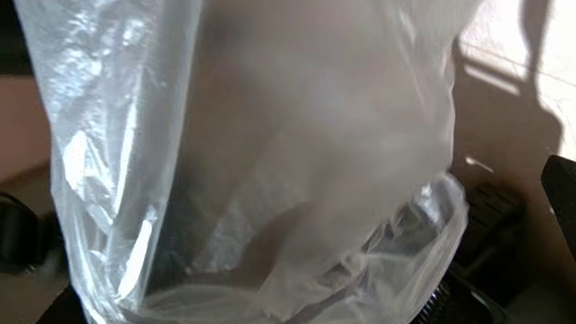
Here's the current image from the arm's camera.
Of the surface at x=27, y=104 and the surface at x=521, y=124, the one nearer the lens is the surface at x=521, y=124.
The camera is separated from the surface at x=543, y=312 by 487 mm.
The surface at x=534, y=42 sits 447 mm from the camera.
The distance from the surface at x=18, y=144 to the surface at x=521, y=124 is 699 mm.
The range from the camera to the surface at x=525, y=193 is 544 mm.
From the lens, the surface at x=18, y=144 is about 711 mm away.
